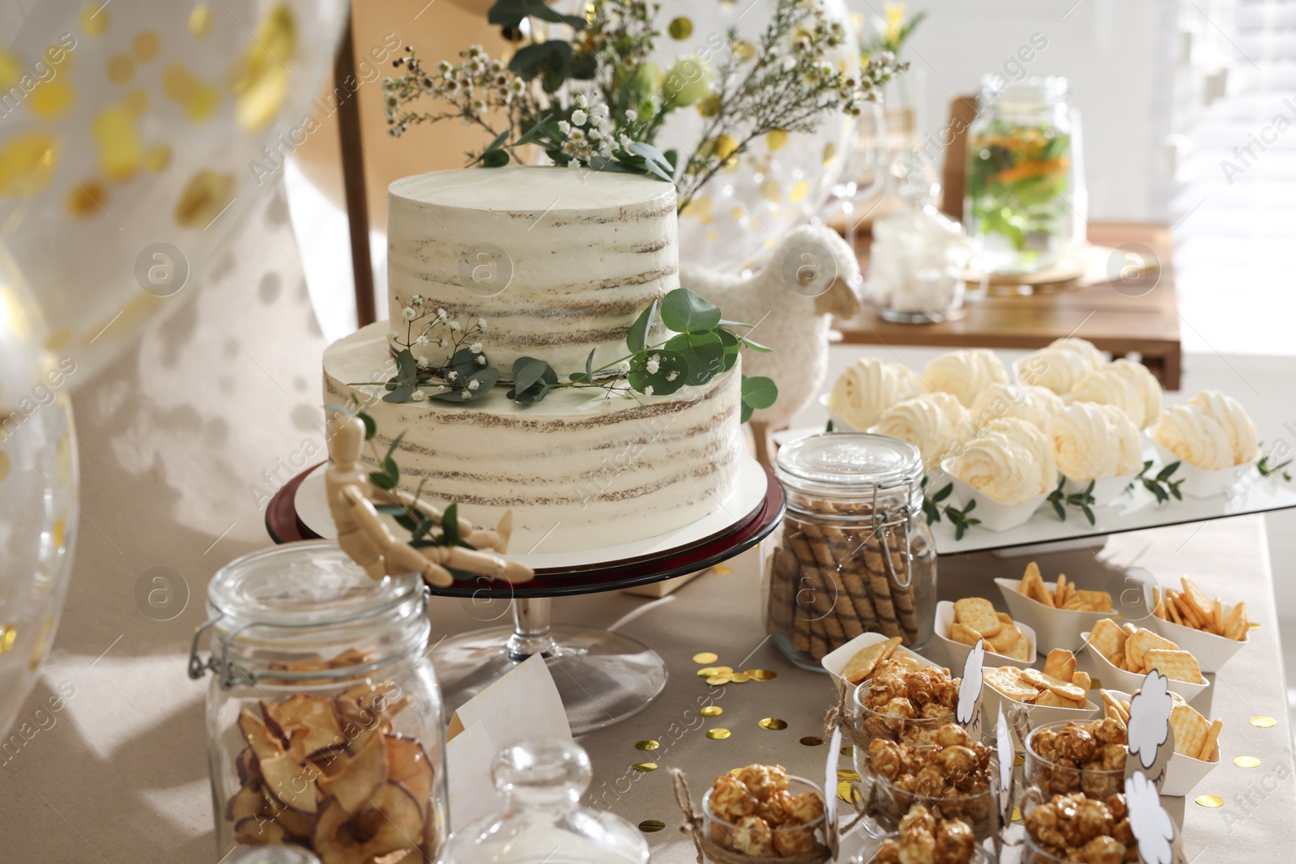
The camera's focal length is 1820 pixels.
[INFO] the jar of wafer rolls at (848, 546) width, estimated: 10 centimetres
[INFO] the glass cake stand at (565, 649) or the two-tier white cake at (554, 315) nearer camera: The two-tier white cake
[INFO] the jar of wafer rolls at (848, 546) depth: 109 centimetres
